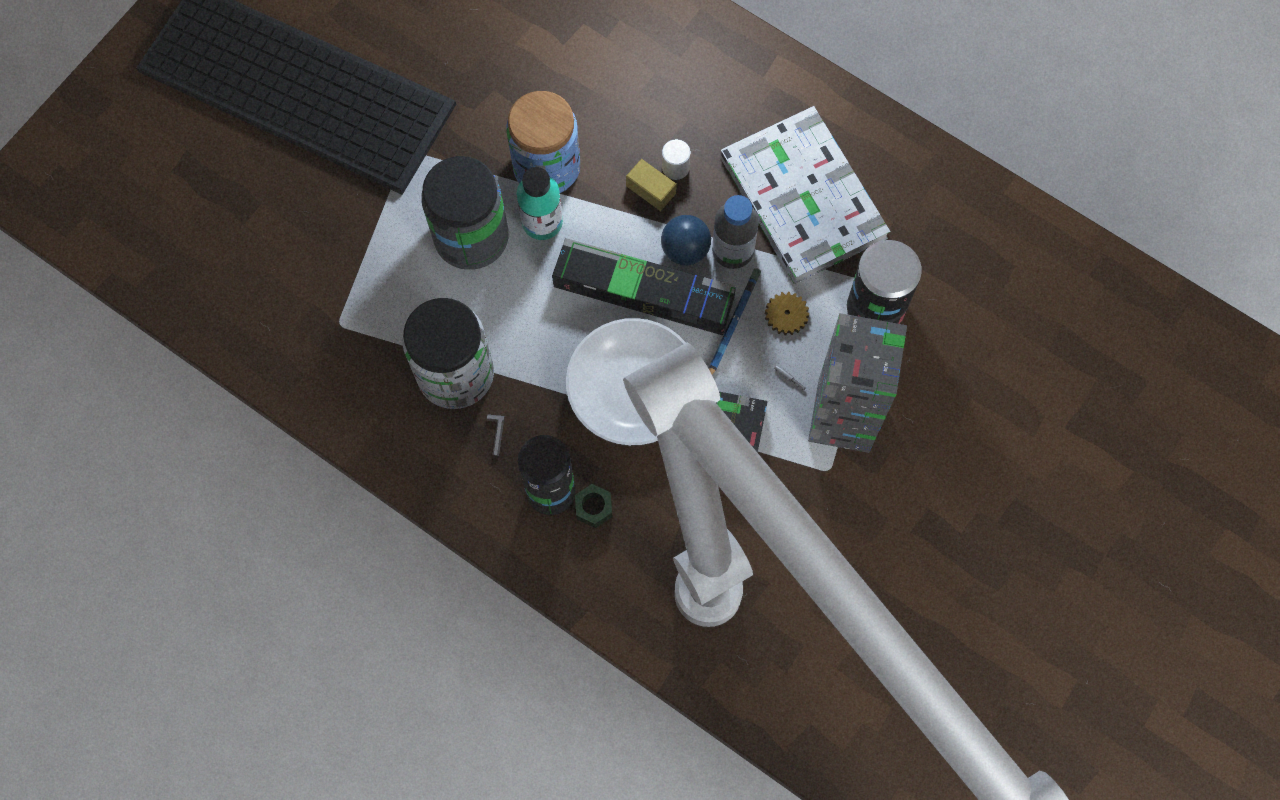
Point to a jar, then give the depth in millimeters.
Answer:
(465, 212), 1727 millimeters

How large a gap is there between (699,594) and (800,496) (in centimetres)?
24.0

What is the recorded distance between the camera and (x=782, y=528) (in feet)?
4.206

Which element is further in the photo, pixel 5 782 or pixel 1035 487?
pixel 5 782

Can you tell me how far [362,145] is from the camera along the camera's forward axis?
1.874 metres

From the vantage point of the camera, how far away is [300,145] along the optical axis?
6.180 feet

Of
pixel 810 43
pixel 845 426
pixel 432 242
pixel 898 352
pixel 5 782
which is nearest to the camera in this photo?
pixel 898 352

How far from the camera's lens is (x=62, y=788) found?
237.3cm

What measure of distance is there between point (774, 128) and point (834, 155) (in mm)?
76

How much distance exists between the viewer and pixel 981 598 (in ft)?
5.661

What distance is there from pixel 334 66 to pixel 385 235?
0.723ft

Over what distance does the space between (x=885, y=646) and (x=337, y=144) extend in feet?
3.100

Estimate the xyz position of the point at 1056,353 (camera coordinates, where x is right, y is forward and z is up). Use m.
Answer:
(0.465, 1.810, 0.052)

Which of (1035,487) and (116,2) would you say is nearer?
(1035,487)

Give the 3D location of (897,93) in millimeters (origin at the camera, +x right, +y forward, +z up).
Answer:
(431, 2715, 513)

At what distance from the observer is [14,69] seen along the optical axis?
2.738 m

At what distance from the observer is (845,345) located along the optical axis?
1593 millimetres

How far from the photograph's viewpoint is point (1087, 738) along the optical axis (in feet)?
5.512
